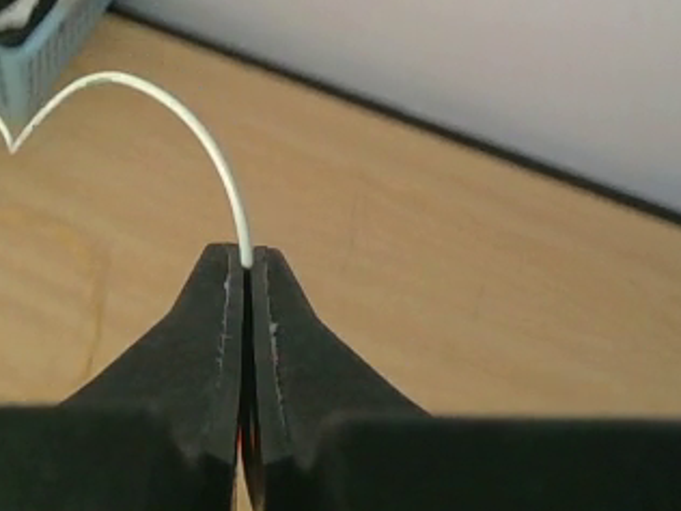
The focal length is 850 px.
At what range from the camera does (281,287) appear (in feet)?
0.393

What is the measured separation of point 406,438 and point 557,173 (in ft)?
2.476

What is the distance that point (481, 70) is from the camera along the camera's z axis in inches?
28.24

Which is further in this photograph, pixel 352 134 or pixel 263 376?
pixel 352 134

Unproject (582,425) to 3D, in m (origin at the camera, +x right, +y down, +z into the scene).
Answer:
(0.010, 0.007, 0.036)

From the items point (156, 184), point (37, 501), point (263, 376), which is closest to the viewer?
point (37, 501)

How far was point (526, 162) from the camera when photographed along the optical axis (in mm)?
759

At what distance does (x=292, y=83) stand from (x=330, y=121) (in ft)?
0.187

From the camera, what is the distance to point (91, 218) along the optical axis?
628 millimetres

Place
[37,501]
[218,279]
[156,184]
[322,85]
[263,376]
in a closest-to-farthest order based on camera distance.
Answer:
[37,501] → [263,376] → [218,279] → [156,184] → [322,85]

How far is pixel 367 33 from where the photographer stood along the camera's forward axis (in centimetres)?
72.6

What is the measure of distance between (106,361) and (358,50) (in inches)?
13.96

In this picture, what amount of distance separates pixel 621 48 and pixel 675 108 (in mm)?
70

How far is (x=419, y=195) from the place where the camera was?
0.690 meters

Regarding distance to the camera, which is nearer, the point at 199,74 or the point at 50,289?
the point at 50,289

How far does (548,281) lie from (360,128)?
0.199 metres

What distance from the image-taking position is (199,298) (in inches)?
4.43

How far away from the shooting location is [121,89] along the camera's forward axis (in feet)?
2.317

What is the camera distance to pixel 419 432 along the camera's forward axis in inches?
1.38

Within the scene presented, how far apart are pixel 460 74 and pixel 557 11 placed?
10.6cm

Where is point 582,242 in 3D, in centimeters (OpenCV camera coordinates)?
(19.0, -1.2, 68.6)

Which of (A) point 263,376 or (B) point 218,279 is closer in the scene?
(A) point 263,376

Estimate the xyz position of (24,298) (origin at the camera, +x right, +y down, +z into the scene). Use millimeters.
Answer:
(-221, 30, 581)
